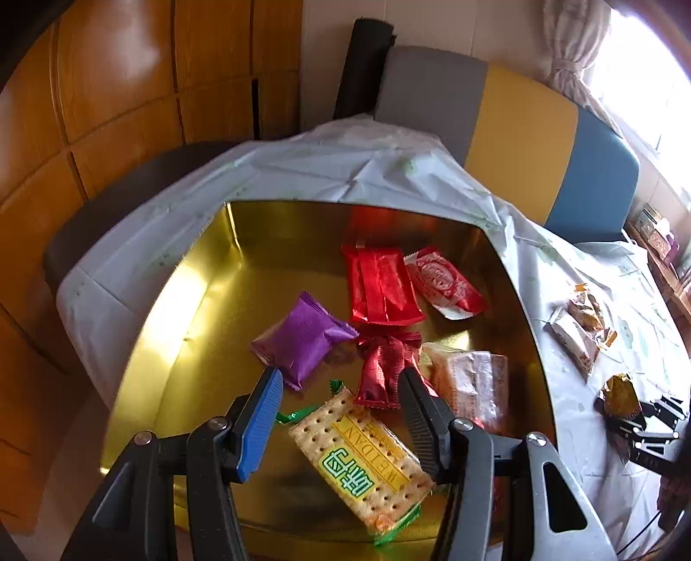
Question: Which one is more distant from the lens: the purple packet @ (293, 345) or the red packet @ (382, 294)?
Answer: The red packet.

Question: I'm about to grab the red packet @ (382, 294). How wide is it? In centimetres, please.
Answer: 5.5 cm.

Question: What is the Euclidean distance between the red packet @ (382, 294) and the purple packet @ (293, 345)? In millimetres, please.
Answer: 85 mm.

